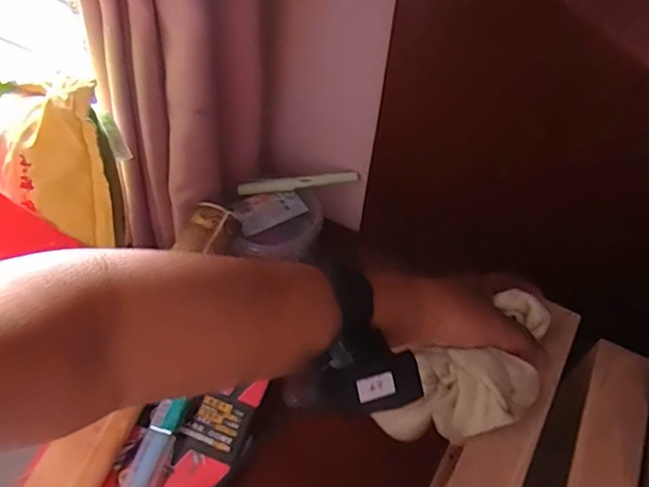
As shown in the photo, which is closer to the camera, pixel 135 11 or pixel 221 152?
pixel 135 11

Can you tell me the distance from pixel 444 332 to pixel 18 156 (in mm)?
342

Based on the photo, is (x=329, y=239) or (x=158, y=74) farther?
(x=329, y=239)

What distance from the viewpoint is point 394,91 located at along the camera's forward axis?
49.3 cm

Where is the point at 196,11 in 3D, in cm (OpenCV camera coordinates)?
(-9.8, -17.8, 40.3)

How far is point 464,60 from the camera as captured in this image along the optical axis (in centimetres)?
45.9

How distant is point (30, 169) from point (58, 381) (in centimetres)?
23.3

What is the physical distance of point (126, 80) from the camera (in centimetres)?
45.6

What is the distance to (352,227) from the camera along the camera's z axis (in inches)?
26.55

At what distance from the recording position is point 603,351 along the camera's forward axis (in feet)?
1.386

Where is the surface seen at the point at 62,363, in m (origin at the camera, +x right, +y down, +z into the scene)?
(-0.114, 0.052, 0.233)

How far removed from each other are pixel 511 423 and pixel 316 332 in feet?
0.515

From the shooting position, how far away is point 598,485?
35.8 centimetres

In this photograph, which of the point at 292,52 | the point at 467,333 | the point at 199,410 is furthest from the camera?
the point at 292,52

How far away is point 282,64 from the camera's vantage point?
0.560 meters

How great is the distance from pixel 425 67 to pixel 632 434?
0.325 m

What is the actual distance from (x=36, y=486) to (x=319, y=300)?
0.328 meters

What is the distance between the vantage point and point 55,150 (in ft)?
1.287

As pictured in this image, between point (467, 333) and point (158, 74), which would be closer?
point (467, 333)

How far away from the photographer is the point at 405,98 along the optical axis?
1.622ft

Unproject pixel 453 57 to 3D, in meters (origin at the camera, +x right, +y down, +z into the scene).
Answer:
(0.110, -0.160, 0.460)

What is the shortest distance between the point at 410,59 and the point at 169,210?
293 mm

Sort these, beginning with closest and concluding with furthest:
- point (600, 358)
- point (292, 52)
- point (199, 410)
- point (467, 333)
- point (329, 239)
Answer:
1. point (467, 333)
2. point (600, 358)
3. point (199, 410)
4. point (292, 52)
5. point (329, 239)
